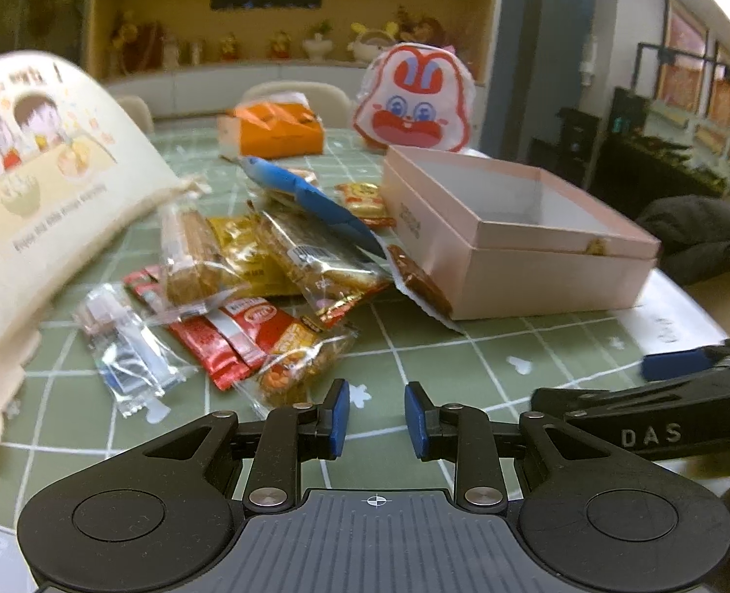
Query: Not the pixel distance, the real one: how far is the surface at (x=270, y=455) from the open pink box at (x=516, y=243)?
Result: Straight line: 193 mm.
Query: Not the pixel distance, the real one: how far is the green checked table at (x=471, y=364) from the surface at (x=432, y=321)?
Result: Straight line: 41 mm.
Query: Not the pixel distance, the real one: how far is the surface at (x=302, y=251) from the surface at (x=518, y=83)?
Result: Straight line: 3346 mm.
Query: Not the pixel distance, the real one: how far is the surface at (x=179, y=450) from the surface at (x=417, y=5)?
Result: Straight line: 1861 mm.
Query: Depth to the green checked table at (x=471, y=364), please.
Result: Approximately 200 mm.
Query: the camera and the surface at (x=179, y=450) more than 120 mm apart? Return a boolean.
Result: False
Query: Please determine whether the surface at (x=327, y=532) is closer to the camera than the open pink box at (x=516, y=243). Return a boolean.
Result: True
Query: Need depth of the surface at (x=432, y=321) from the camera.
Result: It's roughly 229 mm from the lens.
